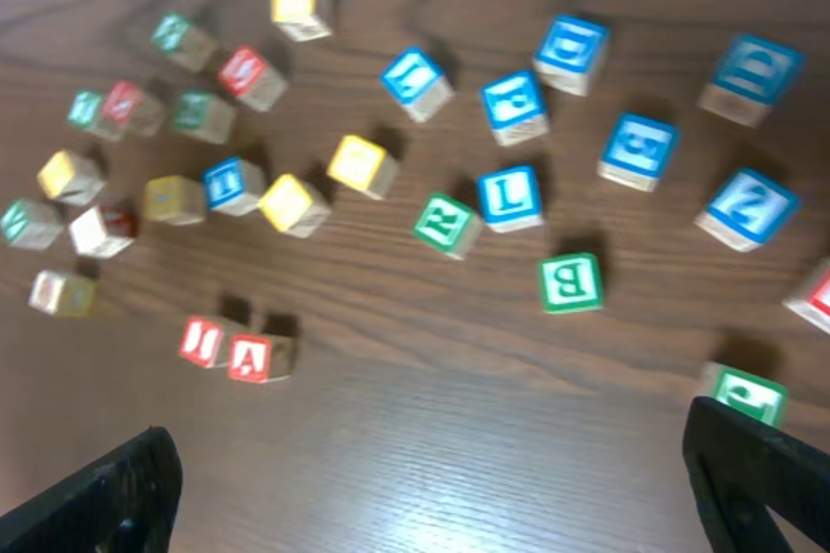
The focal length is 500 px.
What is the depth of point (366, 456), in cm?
33.5
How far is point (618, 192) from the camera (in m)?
0.300
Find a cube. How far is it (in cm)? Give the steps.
Location: (643, 140)
Endpoints: (624, 184), (652, 119)
Size in pixels = sqrt((652 - 624)**2 + (184 - 119)**2) = 71 px
Physical size ~ 3.7 cm
Distance from the camera = focal length * physical size / size in pixels = 500 * 3.7 / 71 = 26.1 cm
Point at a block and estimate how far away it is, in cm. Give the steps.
Location: (752, 206)
Endpoints: (720, 189), (774, 233)
Size in pixels = sqrt((774 - 720)**2 + (233 - 189)**2) = 70 px
Physical size ~ 3.3 cm
Distance from the camera = focal length * physical size / size in pixels = 500 * 3.3 / 70 = 23.6 cm
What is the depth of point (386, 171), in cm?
33.4
